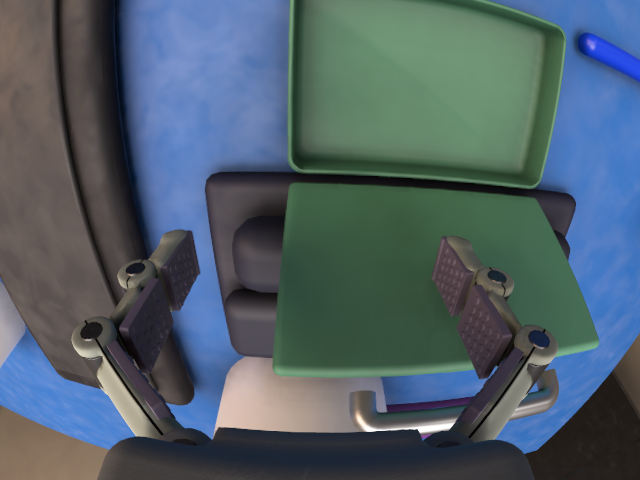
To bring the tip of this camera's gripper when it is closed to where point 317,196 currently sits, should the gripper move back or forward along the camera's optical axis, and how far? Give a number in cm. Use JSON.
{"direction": "forward", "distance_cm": 5.0}

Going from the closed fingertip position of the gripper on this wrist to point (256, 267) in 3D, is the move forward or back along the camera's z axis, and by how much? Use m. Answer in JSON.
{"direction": "forward", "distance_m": 0.050}

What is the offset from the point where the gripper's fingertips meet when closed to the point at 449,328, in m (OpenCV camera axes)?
(0.061, 0.034, -0.002)

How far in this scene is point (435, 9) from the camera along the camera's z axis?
16.3 centimetres

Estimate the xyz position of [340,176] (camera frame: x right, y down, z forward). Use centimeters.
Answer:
(1.3, -4.2, 21.2)

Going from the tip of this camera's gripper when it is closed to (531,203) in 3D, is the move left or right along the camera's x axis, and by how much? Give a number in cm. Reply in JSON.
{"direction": "right", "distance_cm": 15.0}

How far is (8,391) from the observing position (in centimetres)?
45.9

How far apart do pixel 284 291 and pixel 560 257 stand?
16.8 centimetres

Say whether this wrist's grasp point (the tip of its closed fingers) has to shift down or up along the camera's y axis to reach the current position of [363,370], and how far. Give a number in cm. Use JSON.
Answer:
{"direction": "down", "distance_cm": 4.7}

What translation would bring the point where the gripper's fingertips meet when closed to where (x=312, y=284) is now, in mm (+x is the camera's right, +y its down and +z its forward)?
(-2, 15, 12)

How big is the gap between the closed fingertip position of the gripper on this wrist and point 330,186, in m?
0.07

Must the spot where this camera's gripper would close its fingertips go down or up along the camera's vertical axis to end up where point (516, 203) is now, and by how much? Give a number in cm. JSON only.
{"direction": "up", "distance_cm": 3.1}

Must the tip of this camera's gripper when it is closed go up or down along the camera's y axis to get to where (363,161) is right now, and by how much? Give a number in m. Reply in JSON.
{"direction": "up", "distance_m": 0.058}

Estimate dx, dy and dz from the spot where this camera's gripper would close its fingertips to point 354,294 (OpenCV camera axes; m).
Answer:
(0.017, 0.019, 0.009)

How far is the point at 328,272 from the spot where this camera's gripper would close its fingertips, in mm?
20

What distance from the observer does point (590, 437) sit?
590mm

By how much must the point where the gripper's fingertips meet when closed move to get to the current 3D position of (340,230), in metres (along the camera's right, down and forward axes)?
(0.012, -0.011, 0.034)

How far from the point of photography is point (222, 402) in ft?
0.98

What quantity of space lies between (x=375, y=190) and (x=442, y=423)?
134mm

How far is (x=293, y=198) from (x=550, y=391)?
17.6 cm
